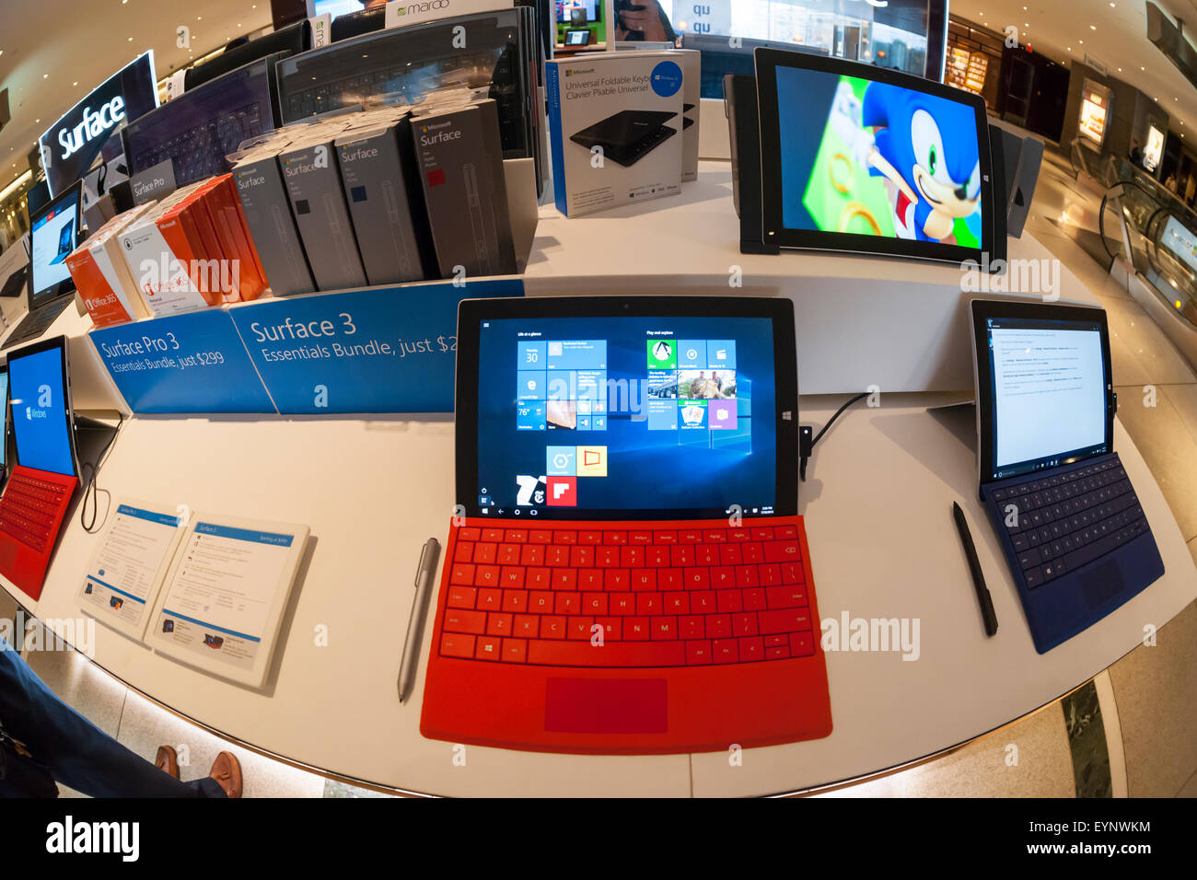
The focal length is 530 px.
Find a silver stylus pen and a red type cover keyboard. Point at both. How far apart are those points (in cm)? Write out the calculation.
Silver stylus pen: at (417, 617), depth ≈ 39.3 cm
Red type cover keyboard: at (625, 636), depth ≈ 37.5 cm
Offset in the image plane ≈ 15.5 cm
Depth offset = 39.3 − 37.5 = 1.8 cm
Total distance = √(offset in the image plane² + depth offset²) = √(15.5² + 1.8²) = 15.6 cm
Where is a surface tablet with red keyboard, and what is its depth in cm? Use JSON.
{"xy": [626, 530], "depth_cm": 41.7}
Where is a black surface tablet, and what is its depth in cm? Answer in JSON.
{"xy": [874, 160], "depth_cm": 50.6}
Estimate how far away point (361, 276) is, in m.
0.50
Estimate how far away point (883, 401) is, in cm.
55.8
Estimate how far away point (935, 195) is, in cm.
52.0
